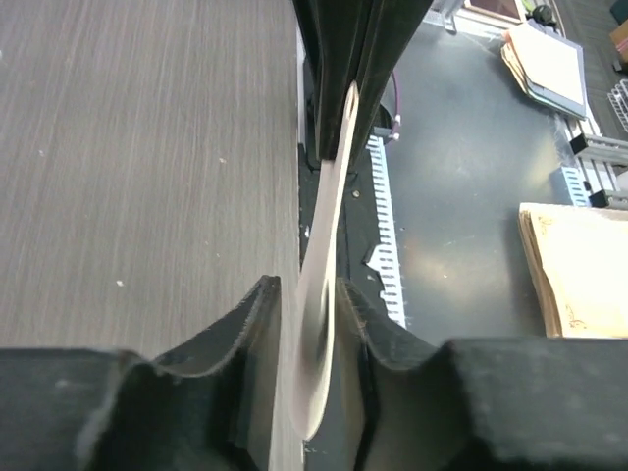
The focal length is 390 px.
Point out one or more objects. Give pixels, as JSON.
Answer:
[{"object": "letter", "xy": [329, 221]}]

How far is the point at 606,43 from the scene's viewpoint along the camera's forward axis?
270.6 cm

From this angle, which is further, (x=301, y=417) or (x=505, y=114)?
(x=505, y=114)

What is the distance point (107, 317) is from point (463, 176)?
50.4cm

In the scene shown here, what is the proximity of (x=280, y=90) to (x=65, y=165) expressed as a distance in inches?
11.34

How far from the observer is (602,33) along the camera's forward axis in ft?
9.011

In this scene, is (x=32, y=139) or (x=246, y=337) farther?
(x=32, y=139)

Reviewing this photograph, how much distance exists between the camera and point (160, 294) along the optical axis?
1.298 ft

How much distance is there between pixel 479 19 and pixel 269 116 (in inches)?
20.60

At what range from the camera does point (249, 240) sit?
0.446m

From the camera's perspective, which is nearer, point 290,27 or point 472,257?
point 472,257

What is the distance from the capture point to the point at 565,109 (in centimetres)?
69.0

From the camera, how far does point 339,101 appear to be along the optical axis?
12.1 cm

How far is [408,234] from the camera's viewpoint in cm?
51.1

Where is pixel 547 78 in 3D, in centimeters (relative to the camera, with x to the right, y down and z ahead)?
(42.4, -29.0, 69.6)

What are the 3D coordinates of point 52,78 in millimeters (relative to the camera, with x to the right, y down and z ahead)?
(-312, -190, 453)

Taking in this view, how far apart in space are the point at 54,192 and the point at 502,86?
71.6 cm

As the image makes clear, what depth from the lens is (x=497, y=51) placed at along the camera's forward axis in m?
0.729
